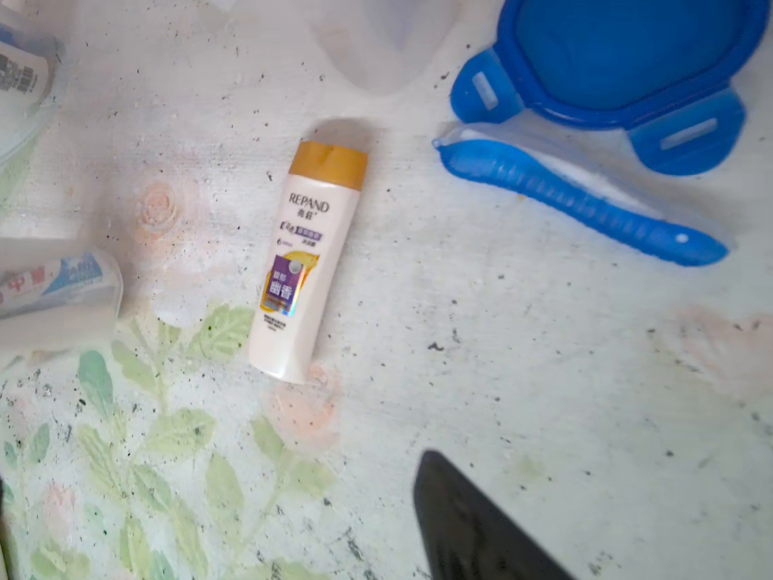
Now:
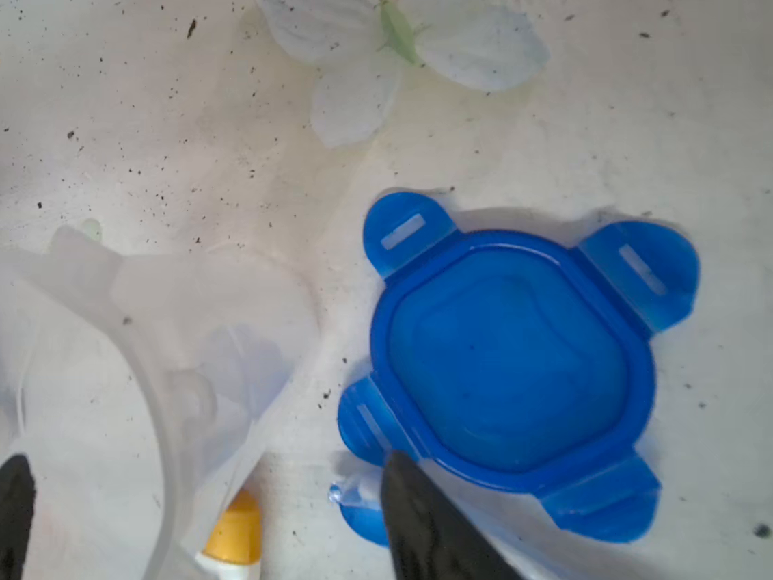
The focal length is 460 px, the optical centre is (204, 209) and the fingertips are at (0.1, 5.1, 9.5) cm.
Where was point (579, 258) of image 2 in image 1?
out of view
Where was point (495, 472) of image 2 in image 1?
[593, 111]
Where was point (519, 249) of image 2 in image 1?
out of view
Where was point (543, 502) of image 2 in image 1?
[631, 134]
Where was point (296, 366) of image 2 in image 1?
[421, 54]
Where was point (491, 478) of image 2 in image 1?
[588, 116]
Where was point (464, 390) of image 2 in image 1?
[579, 50]
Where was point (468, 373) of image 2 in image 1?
[586, 36]
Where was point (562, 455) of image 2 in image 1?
[660, 92]
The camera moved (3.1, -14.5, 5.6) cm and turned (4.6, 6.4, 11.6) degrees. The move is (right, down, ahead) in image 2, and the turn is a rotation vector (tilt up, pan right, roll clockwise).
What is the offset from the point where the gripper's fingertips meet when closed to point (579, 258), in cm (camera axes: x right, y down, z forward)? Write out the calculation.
Match in image 1: out of view, so can't triangulate
Depth by eye ~ 16.4 cm
Right of the camera ~ 13.4 cm
Down from the camera ~ 1.6 cm
From the fingertips = (right, down, depth) - fingertips = (13.4, 1.6, 16.4) - (0.1, 5.1, 9.5) = (13.3, -3.5, 6.9) cm
Between the fingers? no
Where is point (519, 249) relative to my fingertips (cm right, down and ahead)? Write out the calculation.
Match in image 1: out of view, so can't triangulate
Depth by eye ~ 17.1 cm
Right of the camera = (x - centre x) * depth / focal length = (519 - 204) * 17.1 / 460 = 11.7 cm
Down from the camera = (y - centre y) * depth / focal length = (249 - 209) * 17.1 / 460 = 1.5 cm
From the fingertips = (right, down, depth) - fingertips = (11.7, 1.5, 17.1) - (0.1, 5.1, 9.5) = (11.6, -3.6, 7.6) cm
Between the fingers? no
